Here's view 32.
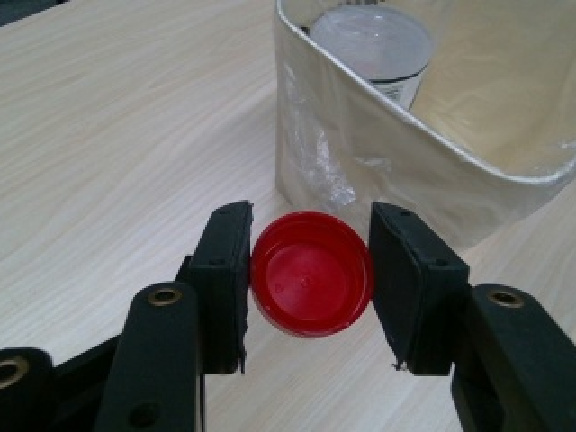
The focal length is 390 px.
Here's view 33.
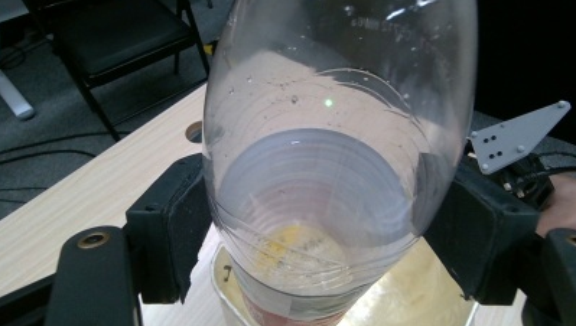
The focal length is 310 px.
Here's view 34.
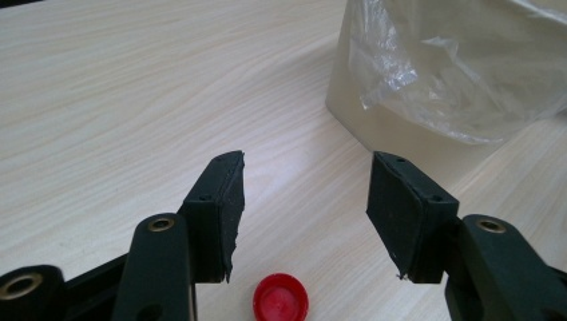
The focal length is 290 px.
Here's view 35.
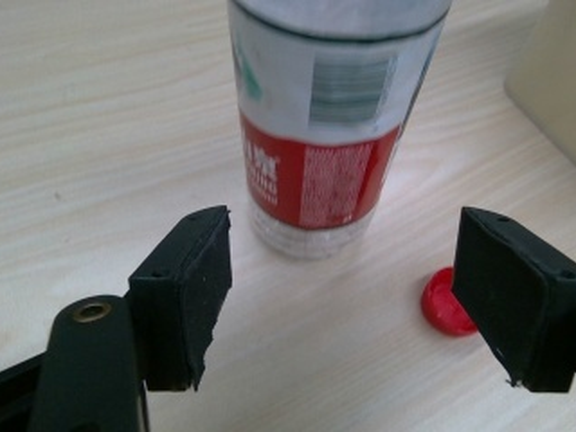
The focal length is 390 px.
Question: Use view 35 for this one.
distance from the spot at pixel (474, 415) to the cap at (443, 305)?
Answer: In the real scene, the spot at pixel (474, 415) and the cap at (443, 305) are separated by 4.9 centimeters, point to point.

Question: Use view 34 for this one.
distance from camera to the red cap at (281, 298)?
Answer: As far as I can tell, the red cap at (281, 298) is 17.8 centimeters from the camera.

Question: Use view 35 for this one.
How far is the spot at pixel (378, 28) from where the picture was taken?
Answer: In camera coordinates, the spot at pixel (378, 28) has a depth of 9.1 centimeters.

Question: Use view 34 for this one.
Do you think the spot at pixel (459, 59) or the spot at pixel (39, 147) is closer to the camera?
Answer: Between the spot at pixel (459, 59) and the spot at pixel (39, 147), the lens is nearest to the spot at pixel (459, 59).

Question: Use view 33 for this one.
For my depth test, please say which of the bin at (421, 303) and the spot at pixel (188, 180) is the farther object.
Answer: As for the bin at (421, 303) and the spot at pixel (188, 180), the farther away is the bin at (421, 303).

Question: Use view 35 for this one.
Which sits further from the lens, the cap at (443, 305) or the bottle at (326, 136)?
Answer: Of the bottle at (326, 136) and the cap at (443, 305), the camera is farther from the cap.

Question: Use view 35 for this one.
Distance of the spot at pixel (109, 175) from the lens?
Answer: Seen from the camera, the spot at pixel (109, 175) lies at a depth of 22.2 centimeters.

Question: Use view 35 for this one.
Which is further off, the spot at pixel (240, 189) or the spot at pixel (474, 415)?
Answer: Of the two, the spot at pixel (240, 189) and the spot at pixel (474, 415), the farther is the spot at pixel (240, 189).

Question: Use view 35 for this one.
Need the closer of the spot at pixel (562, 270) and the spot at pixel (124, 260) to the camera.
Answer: Between the spot at pixel (562, 270) and the spot at pixel (124, 260), the one closer to the camera is the spot at pixel (562, 270).

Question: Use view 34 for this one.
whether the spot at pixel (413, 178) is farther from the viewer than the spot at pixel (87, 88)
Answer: No

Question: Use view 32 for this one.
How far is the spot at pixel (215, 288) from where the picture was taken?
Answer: The spot at pixel (215, 288) is at a depth of 7.6 centimeters.

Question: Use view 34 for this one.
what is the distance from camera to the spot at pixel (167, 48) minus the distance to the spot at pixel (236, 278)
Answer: Taking the spot at pixel (236, 278) as the reference, the spot at pixel (167, 48) is farther away by 13.2 centimeters.

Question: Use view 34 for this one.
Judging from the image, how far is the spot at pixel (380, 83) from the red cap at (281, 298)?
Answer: The spot at pixel (380, 83) and the red cap at (281, 298) are 14.4 centimeters apart.

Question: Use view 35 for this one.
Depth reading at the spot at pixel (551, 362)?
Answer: The spot at pixel (551, 362) has a depth from the camera of 7.0 centimeters.

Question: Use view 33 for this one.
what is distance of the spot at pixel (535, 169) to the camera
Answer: As far as I can tell, the spot at pixel (535, 169) is 29.6 centimeters from the camera.

